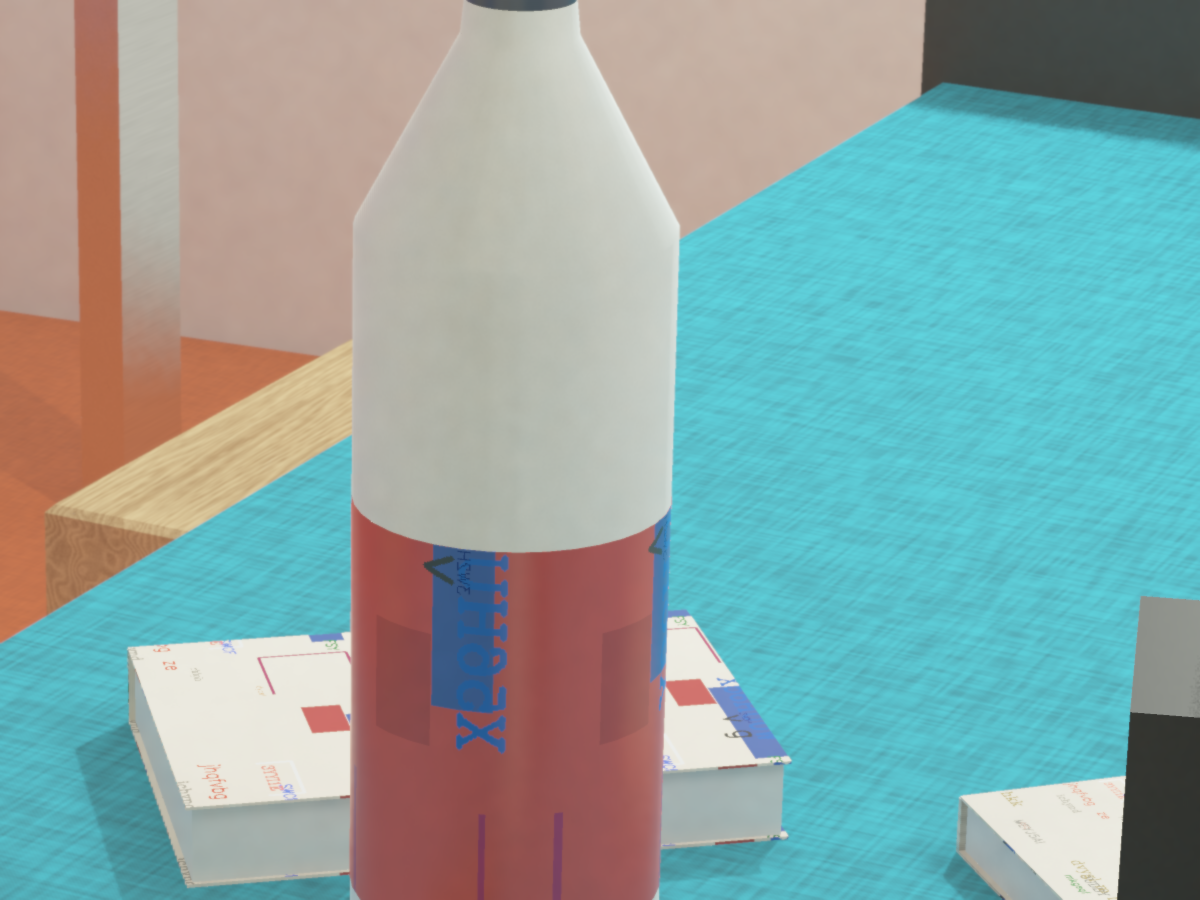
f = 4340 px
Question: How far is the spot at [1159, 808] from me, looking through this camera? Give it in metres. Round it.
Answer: 0.7 m

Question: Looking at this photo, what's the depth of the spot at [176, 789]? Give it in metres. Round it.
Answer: 1.3 m

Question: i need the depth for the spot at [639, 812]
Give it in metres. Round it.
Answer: 1.2 m

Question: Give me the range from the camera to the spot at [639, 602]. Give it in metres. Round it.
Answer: 1.2 m

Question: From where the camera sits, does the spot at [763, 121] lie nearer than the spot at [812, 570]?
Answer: Nope

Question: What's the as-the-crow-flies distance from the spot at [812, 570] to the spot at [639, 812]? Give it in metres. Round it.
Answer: 0.4 m

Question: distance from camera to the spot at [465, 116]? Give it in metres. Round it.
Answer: 1.1 m

